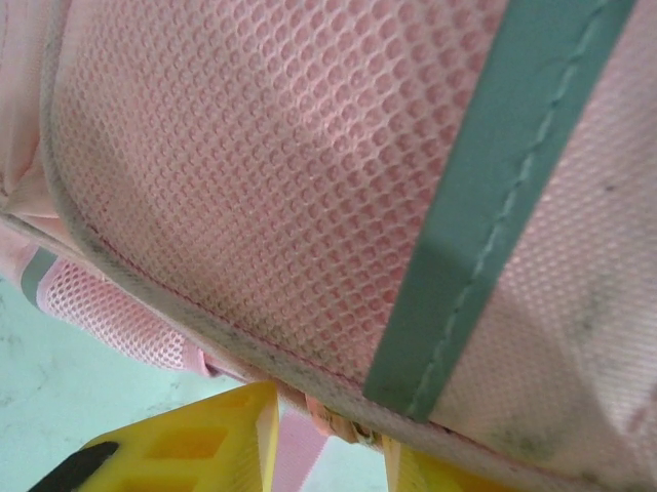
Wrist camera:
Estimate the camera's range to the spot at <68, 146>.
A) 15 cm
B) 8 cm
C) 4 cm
B
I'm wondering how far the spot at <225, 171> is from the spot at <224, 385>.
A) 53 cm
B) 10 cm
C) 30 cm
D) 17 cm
D
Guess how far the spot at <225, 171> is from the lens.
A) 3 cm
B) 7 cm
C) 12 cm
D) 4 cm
B
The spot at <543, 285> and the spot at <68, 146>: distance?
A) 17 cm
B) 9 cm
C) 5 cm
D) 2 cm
B
